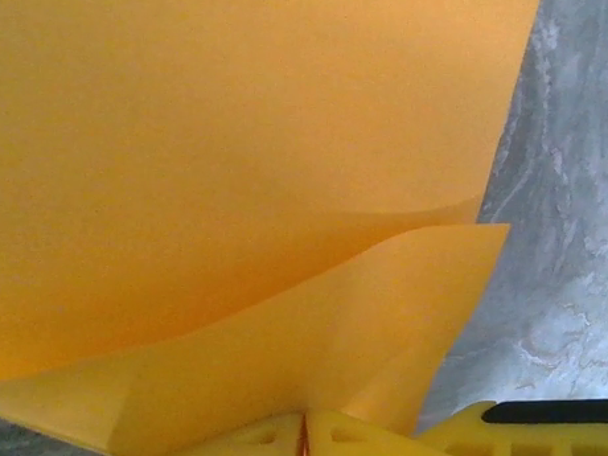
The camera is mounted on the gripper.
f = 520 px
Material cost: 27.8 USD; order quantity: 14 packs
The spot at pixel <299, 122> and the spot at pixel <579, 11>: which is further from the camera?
the spot at pixel <579, 11>
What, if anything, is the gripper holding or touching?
The gripper appears to be touching or pinching a thin, folded sheet at the bottom of the view.
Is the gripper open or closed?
The gripper appears to be closed, with its fingertips nearly together.
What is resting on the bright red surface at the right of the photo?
The surface at the right is not bright red but mottled grey, and an orange-yellow sheet lies over it.
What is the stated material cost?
27.8 USD
